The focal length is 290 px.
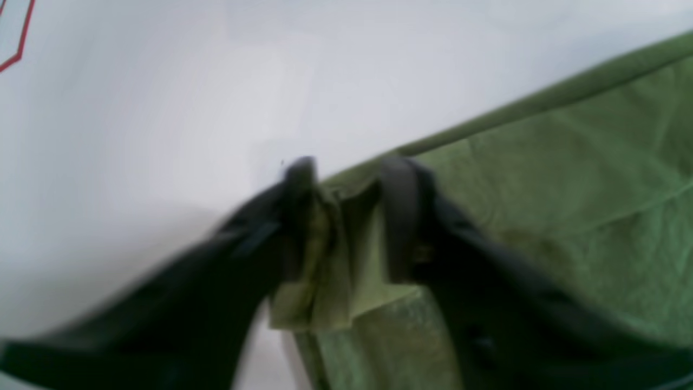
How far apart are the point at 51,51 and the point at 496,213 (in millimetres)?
389

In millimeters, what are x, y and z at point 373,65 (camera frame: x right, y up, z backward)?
(14, 87, -193)

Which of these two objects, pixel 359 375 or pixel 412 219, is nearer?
pixel 412 219

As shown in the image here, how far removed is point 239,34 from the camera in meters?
0.217

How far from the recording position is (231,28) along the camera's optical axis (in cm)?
21.9

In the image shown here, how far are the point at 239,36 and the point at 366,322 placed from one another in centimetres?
21.6

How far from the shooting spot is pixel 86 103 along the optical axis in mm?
239

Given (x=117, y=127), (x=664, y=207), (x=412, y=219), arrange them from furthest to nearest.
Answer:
(x=117, y=127) > (x=664, y=207) > (x=412, y=219)

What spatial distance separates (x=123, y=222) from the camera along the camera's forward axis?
21.4 cm

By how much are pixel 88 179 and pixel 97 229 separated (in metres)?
0.042

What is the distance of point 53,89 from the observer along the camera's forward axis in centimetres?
25.0

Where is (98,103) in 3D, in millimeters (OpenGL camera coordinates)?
(-207, 77, -236)

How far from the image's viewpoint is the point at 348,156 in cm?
18.6

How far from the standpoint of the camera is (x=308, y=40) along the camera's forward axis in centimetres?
20.4

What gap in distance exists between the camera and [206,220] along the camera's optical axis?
0.651 ft

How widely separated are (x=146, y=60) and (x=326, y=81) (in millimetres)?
153

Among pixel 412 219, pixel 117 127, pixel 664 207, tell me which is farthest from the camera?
pixel 117 127

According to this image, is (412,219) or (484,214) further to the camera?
(484,214)

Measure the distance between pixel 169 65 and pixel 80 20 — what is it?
4.63 inches

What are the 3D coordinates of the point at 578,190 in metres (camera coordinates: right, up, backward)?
(0.122, 0.004, -0.157)

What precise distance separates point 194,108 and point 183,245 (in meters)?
0.099

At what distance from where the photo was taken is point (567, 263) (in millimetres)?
155

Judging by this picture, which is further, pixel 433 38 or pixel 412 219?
pixel 433 38
